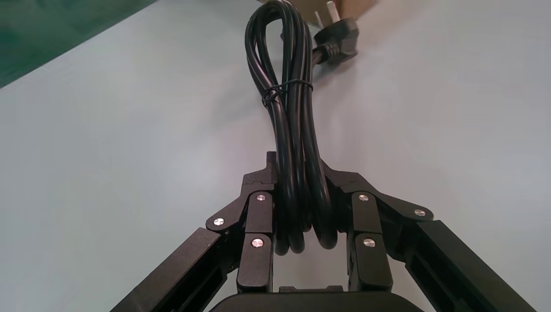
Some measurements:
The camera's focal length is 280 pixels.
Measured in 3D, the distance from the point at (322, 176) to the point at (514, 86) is 174 mm.
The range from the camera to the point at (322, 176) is 130 mm.
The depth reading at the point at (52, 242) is 210 mm.
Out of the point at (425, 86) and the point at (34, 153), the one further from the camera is the point at (34, 153).
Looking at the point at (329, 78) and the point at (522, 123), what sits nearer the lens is the point at (522, 123).
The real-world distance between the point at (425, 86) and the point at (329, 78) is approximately 74 mm.
